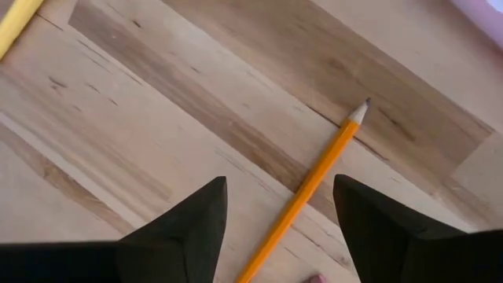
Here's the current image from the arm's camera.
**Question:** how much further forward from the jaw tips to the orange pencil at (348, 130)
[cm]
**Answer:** Around 2.9 centimeters to go.

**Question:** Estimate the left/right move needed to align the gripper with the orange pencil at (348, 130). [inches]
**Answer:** For the orange pencil at (348, 130): 1.4 inches to the right.

